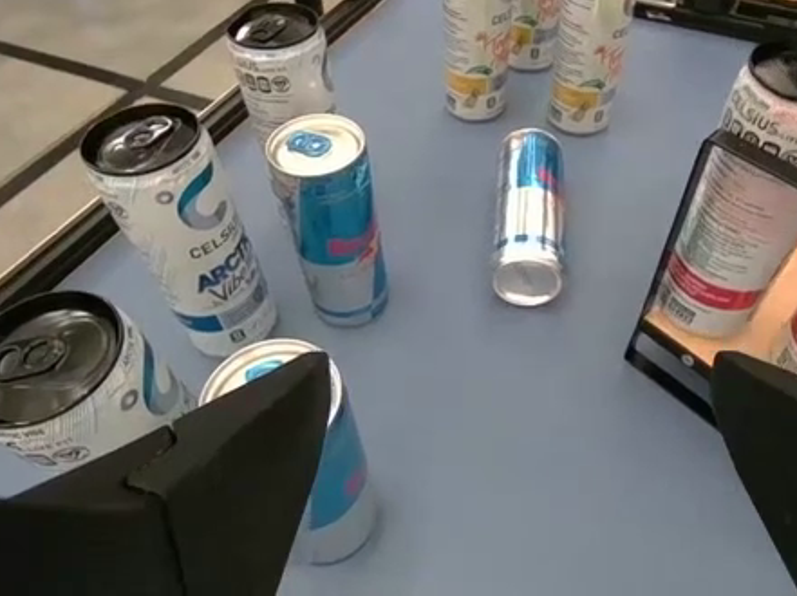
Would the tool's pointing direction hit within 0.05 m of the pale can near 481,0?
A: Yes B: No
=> B: No
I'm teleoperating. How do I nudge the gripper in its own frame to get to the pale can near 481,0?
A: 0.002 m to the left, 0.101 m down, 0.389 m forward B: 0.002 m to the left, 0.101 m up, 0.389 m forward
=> B: 0.002 m to the left, 0.101 m up, 0.389 m forward
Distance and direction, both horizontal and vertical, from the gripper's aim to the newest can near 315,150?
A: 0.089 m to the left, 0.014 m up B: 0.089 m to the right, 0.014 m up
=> A: 0.089 m to the left, 0.014 m up
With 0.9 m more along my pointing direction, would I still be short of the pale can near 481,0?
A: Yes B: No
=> B: No
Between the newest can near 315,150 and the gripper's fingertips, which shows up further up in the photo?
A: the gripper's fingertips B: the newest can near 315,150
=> B: the newest can near 315,150
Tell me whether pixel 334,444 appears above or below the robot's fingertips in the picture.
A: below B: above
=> A: below
